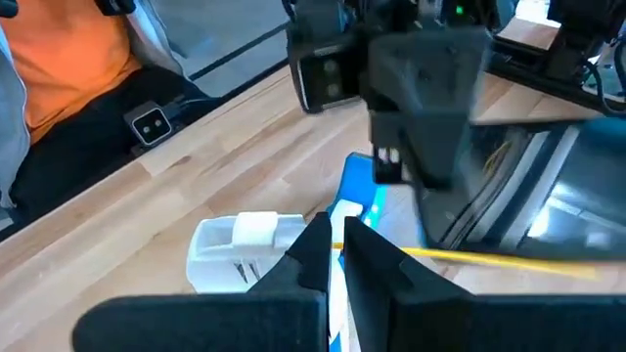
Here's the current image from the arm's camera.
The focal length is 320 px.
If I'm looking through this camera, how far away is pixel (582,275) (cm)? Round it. 29 centimeters
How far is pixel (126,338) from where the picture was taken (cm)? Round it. 4 centimeters
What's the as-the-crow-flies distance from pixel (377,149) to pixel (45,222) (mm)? 419 millimeters
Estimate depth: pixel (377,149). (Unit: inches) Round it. 9 inches
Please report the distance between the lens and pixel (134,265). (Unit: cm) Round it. 34 centimeters
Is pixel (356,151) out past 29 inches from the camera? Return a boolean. false
